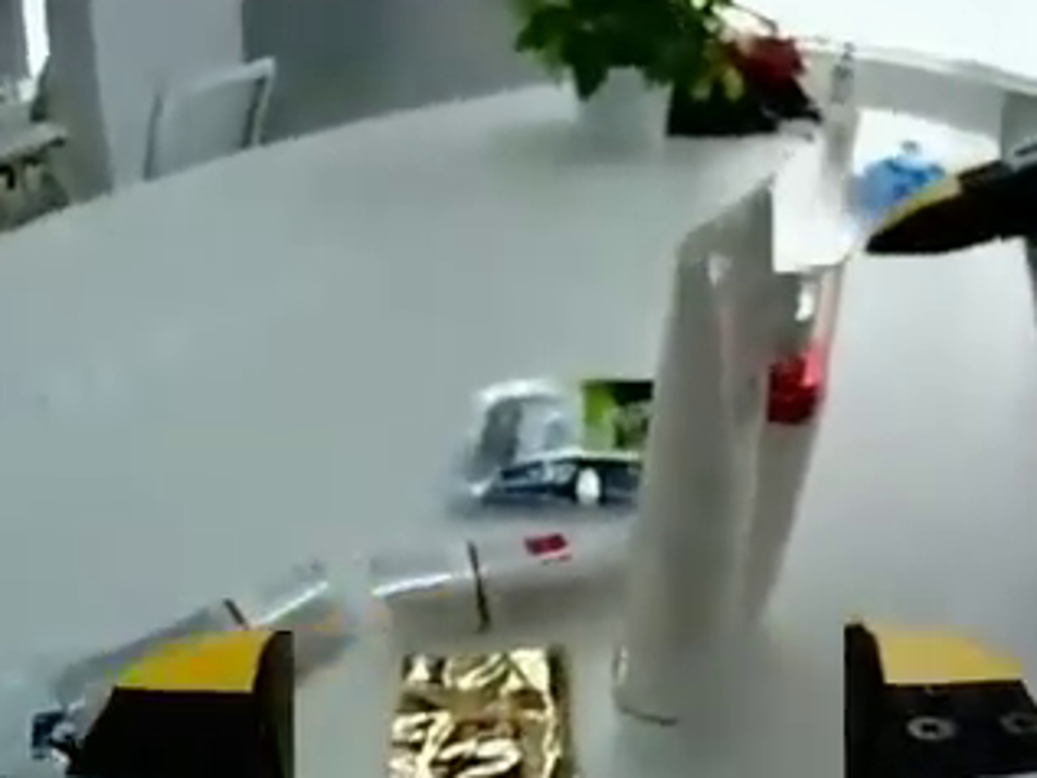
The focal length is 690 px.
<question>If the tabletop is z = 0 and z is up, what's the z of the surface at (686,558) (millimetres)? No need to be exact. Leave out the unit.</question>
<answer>107</answer>
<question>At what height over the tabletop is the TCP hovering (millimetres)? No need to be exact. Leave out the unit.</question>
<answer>119</answer>
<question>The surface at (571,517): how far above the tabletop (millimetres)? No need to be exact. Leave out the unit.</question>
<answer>0</answer>
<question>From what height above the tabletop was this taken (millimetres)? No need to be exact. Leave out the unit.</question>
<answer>222</answer>
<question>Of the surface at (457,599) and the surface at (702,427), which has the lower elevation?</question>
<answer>surface at (457,599)</answer>
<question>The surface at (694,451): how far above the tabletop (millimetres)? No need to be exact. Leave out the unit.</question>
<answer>139</answer>
